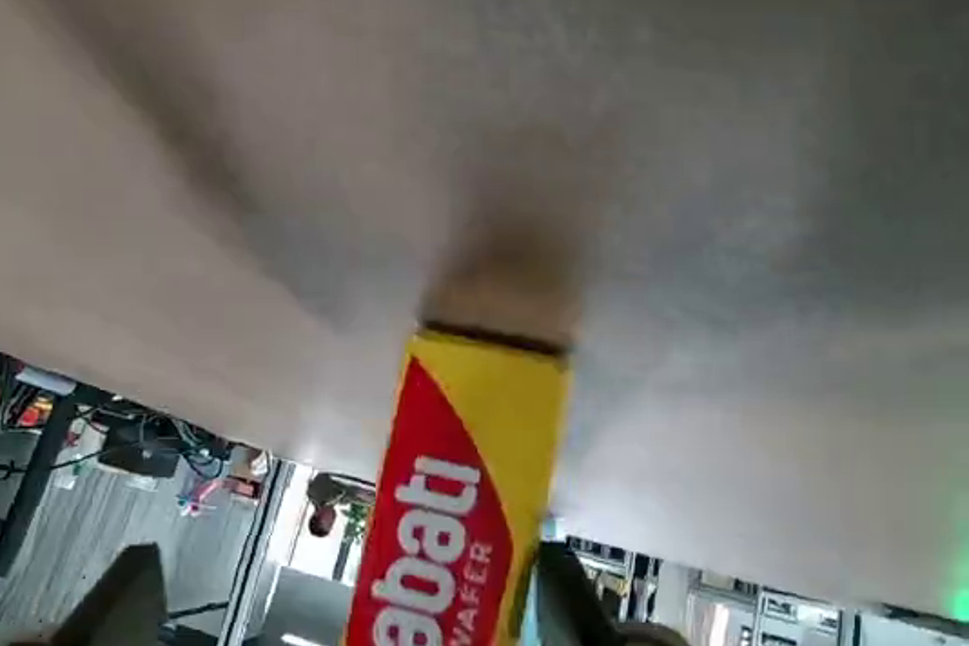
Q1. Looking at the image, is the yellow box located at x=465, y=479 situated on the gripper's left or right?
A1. Right

